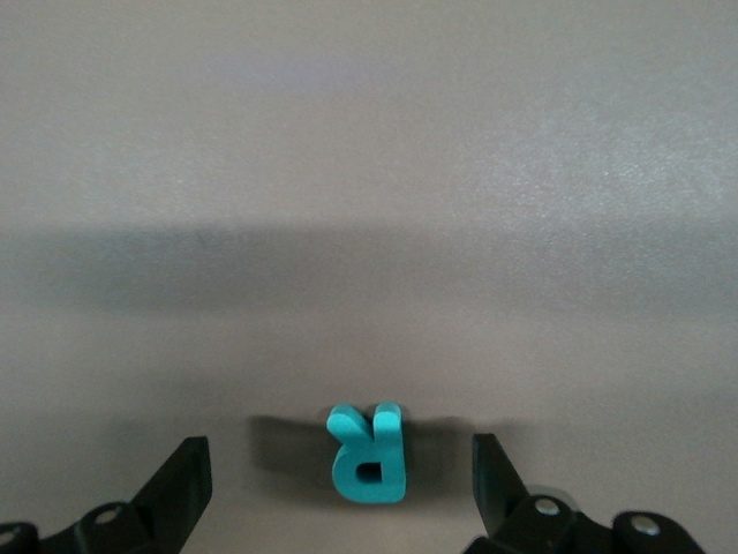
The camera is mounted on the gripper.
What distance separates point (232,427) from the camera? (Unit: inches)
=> 6.6in.
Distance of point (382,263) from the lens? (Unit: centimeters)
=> 15.5cm.
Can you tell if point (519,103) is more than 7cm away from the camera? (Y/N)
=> Y.
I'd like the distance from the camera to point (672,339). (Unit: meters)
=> 0.149m.
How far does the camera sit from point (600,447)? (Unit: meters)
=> 0.156m.
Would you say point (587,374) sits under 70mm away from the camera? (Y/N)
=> N.
